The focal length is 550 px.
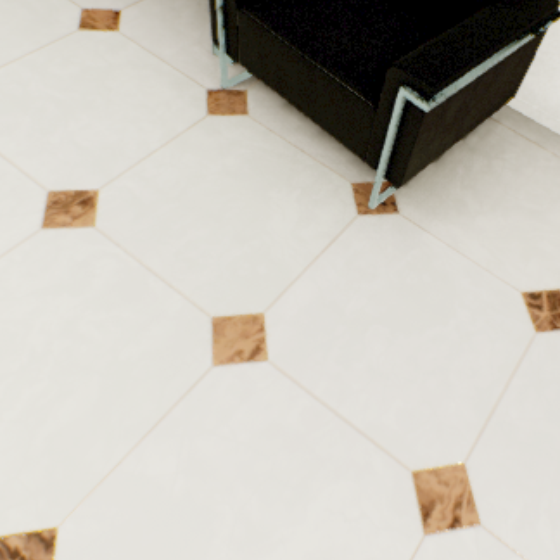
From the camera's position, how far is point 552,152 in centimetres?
223

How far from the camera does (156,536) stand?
1495 mm

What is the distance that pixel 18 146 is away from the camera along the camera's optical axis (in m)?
2.12

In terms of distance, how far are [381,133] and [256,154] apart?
22.4 inches

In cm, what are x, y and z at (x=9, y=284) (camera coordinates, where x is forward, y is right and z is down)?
(184, -80, 0)

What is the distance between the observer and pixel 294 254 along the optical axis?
1924mm

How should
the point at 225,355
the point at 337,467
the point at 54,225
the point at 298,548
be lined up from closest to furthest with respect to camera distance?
the point at 298,548 < the point at 337,467 < the point at 225,355 < the point at 54,225

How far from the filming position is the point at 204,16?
2579 millimetres

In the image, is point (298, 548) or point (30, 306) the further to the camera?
point (30, 306)

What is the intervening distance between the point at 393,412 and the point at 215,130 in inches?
50.2

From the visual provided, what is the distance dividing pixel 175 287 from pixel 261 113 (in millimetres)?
865

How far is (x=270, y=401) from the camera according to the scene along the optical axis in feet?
5.46

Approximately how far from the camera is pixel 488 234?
199cm

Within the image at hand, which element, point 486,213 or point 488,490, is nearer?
point 488,490

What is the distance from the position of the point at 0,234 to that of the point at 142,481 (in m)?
0.94

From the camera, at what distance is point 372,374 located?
1712mm

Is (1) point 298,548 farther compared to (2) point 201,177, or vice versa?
(2) point 201,177

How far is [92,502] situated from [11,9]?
83.2 inches

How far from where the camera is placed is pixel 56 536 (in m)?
1.50

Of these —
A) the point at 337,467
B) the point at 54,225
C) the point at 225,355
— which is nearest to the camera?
the point at 337,467

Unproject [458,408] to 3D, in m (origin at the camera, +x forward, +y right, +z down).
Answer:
(1.66, 0.55, 0.39)

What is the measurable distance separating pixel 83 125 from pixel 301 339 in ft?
3.92

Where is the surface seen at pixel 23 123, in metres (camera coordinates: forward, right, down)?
(2.18, -0.93, -0.59)
